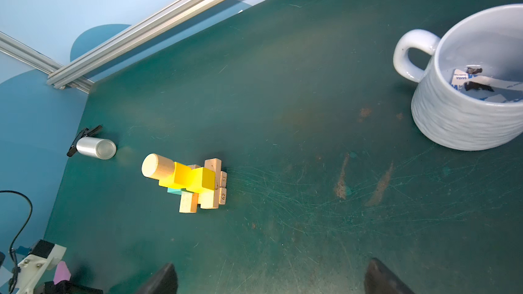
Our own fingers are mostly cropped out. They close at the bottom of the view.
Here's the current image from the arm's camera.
TCP aim correction toward the pale mug located at (506,39) (millimetres; positive means right and down): [+230, -89]
TCP to the pale mug located at (506,39) along tool axis (millimetres): 155
